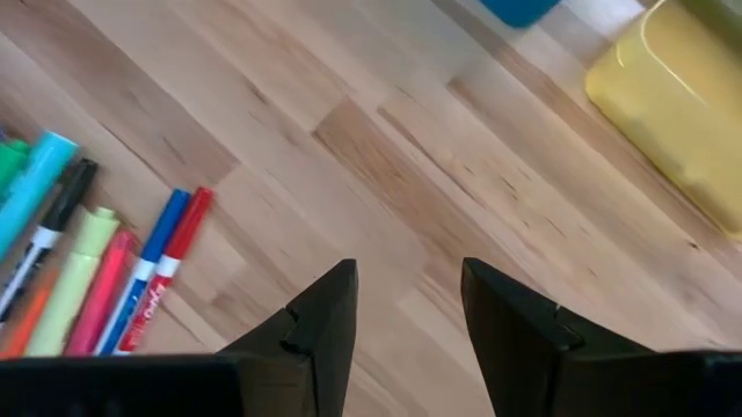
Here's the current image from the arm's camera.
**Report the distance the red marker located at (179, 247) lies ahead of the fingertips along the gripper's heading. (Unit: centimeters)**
11.5 centimeters

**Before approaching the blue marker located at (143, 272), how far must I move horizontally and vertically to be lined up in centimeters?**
15.3 centimeters left, 6.1 centimeters down

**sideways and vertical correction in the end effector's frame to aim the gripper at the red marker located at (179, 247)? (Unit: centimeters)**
13.4 centimeters left, 4.9 centimeters down

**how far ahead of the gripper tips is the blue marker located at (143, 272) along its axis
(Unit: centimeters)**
10.4 centimeters

